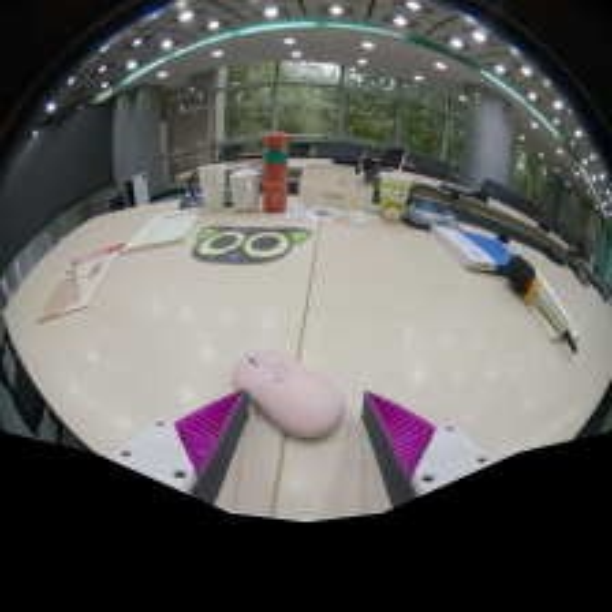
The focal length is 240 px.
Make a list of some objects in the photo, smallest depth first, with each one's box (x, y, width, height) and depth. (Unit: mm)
pink computer mouse: [232, 350, 112, 87], 176 mm
blue and white box: [432, 227, 82, 49], 436 mm
black cat-face mat: [191, 227, 120, 38], 441 mm
red bottle: [262, 131, 28, 82], 493 mm
green and white cup: [380, 172, 33, 52], 504 mm
white notebook: [123, 210, 76, 44], 507 mm
white cup: [199, 164, 28, 49], 539 mm
white cup: [230, 169, 30, 44], 547 mm
sticker sheet: [284, 205, 82, 22], 605 mm
beige box: [298, 164, 74, 46], 674 mm

